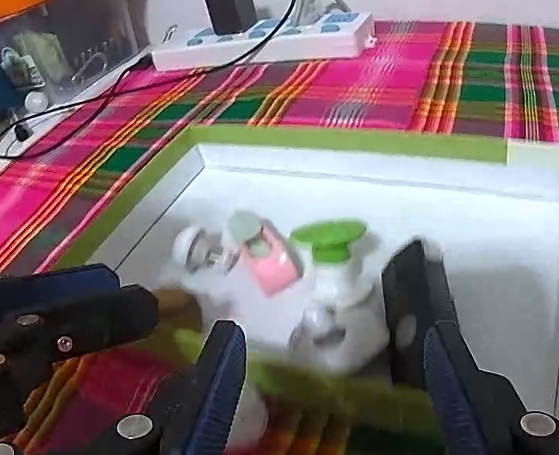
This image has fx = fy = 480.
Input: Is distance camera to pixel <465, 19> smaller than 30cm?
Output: No
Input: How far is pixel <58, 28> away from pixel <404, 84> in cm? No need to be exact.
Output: Approximately 44cm
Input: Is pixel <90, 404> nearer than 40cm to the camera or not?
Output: Yes
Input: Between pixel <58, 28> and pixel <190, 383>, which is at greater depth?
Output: Pixel <58, 28>
